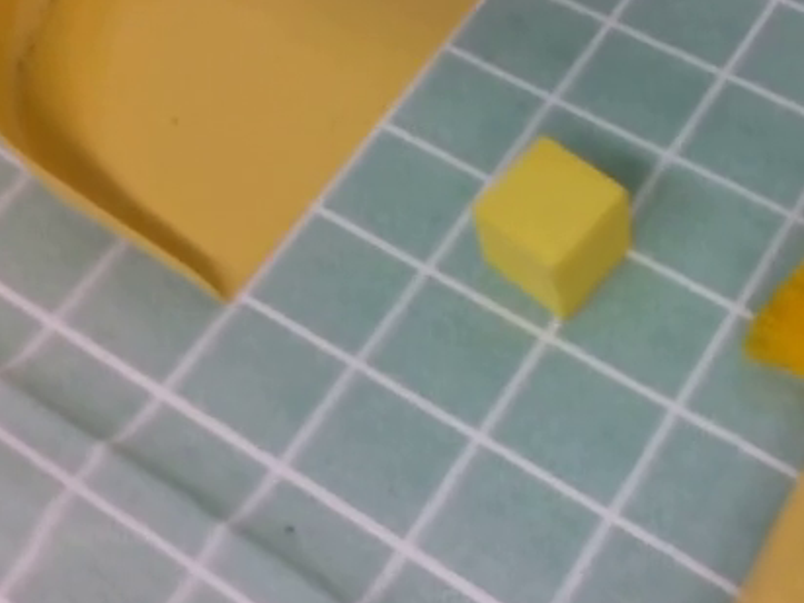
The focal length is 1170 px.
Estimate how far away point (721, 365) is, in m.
0.36
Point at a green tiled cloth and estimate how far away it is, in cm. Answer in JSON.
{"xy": [358, 496], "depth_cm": 35.1}
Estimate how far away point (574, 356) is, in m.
0.37
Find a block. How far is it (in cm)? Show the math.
Position in the image: (553, 217)
Endpoints: (500, 176), (607, 270)
Apparent size = √((607 - 500)² + (270 - 176)²) = 142 px
Physical size ≈ 4.6 cm
Distance = focal length · physical size / apparent size = 1170 · 4.6 / 142 = 37.9 cm
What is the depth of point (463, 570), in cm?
33.9
